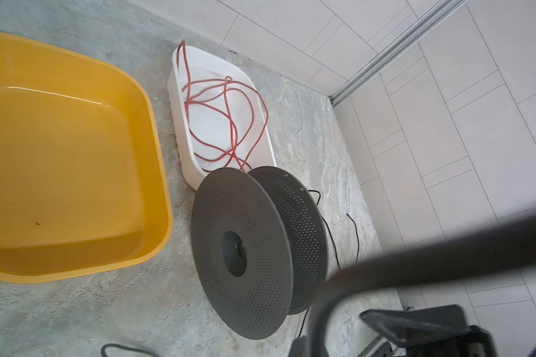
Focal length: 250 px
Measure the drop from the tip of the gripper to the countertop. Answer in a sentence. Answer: The fingertips are 11.7 inches off the countertop.
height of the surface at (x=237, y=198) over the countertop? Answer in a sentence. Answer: The surface at (x=237, y=198) is 5.7 inches above the countertop.
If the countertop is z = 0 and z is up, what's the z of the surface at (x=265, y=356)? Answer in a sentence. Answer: Relative to the countertop, the height of the surface at (x=265, y=356) is 0.0 inches.
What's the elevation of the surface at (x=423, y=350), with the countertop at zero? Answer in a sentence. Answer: The surface at (x=423, y=350) is 10.6 inches above the countertop.
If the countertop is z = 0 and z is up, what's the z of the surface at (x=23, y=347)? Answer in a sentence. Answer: Relative to the countertop, the height of the surface at (x=23, y=347) is 0.0 inches.
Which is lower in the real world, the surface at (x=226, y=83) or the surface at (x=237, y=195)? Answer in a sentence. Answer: Of the surface at (x=226, y=83) and the surface at (x=237, y=195), the surface at (x=226, y=83) is lower.
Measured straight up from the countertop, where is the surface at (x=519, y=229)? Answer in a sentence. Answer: Measured up from the countertop, the surface at (x=519, y=229) is at 14.7 inches.
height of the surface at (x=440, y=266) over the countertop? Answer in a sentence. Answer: The surface at (x=440, y=266) is 14.2 inches above the countertop.
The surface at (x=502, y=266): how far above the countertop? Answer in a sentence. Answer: The surface at (x=502, y=266) is 14.5 inches above the countertop.
